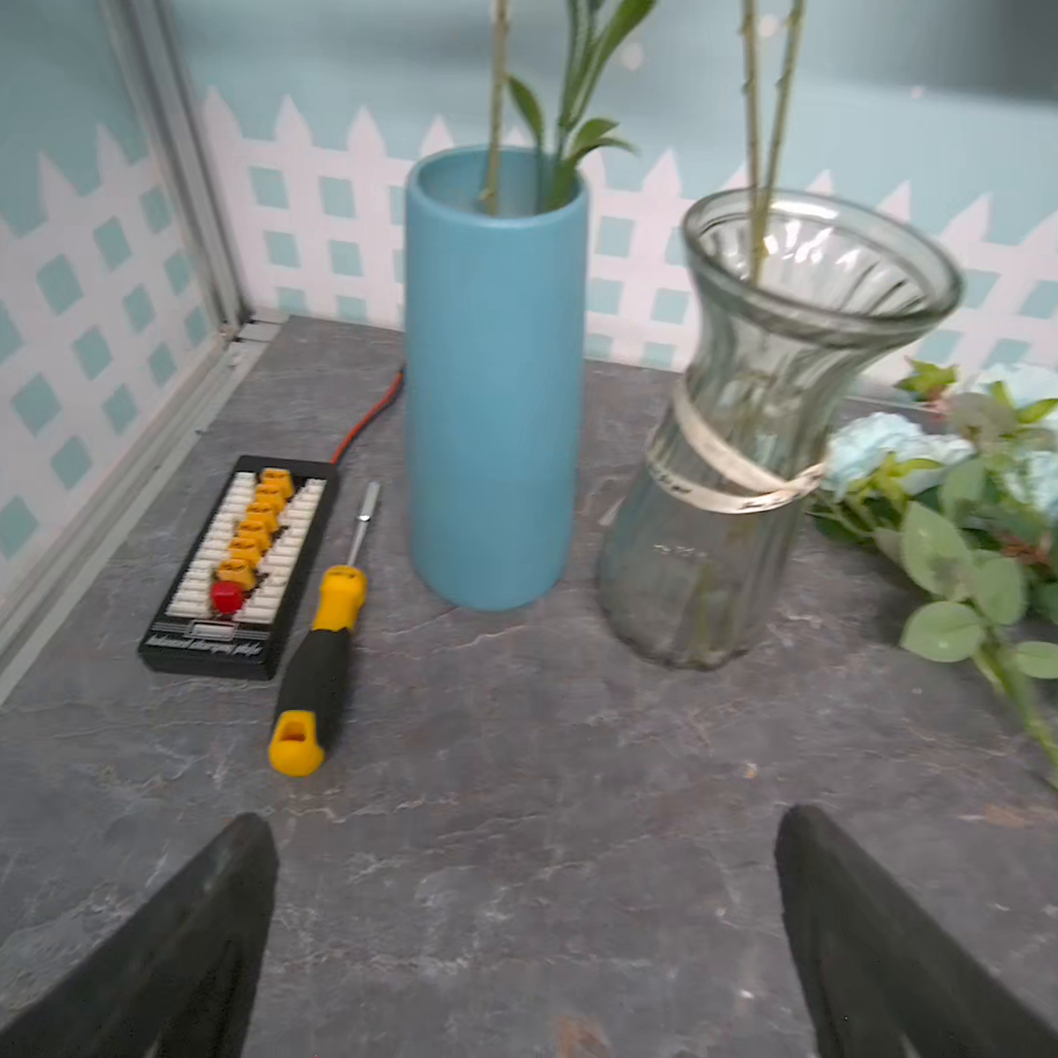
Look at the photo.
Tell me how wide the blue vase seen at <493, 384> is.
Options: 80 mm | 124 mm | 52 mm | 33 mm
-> 80 mm
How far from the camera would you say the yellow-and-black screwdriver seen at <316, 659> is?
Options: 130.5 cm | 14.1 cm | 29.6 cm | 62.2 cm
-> 29.6 cm
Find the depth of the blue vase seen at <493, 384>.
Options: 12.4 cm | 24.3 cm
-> 24.3 cm
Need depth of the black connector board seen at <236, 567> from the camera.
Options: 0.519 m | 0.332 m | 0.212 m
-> 0.332 m
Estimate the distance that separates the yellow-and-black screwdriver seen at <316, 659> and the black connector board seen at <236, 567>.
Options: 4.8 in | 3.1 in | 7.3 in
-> 3.1 in
